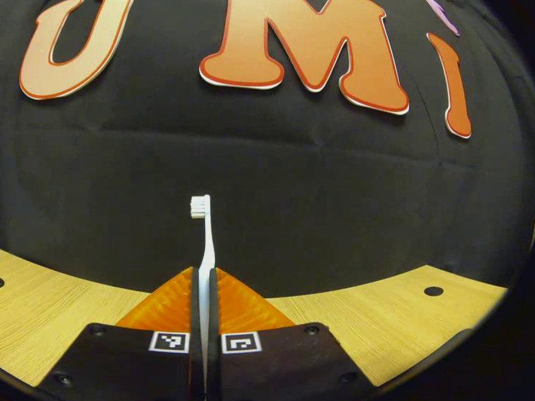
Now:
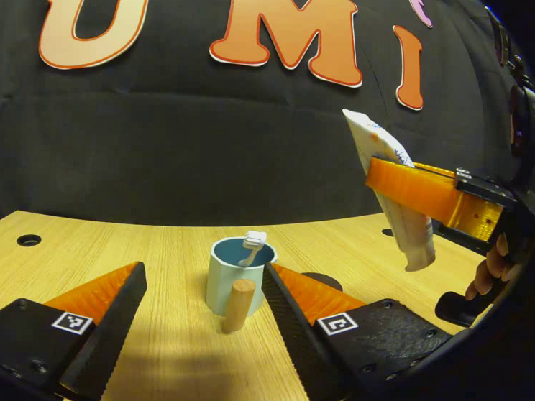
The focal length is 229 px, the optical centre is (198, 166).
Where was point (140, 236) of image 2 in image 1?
[114, 303]
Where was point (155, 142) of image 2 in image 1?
[131, 194]
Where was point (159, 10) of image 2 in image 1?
[140, 23]
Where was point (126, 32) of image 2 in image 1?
[100, 53]
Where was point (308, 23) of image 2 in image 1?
[331, 29]
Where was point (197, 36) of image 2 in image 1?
[185, 52]
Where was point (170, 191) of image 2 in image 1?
[151, 256]
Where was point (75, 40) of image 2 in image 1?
[51, 65]
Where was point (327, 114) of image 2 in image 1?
[371, 154]
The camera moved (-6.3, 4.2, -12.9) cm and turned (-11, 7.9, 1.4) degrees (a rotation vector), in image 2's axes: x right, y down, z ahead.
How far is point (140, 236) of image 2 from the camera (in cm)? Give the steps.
In image 1: (114, 303)
Lens distortion: too large to triangulate
Depth ≈ 45.8 cm
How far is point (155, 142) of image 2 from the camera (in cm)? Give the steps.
In image 1: (131, 194)
Lens distortion: small
Without the rotation = (131, 194) rotated by (11, -7.9, -1.4) degrees = (96, 152)
Parallax in x = 96 - 155 = -59 px
Pixels from centre = 96 - 198 = -102 px
Depth = (focal length * move right - pixels from centre * move ahead) / parallax = (229 * (-6.3) - (-102) * (-12.9)) / (-59) = (-1442.7 - 1315.8) / (-59) = -2758.5 / (-59) = 46.8 cm
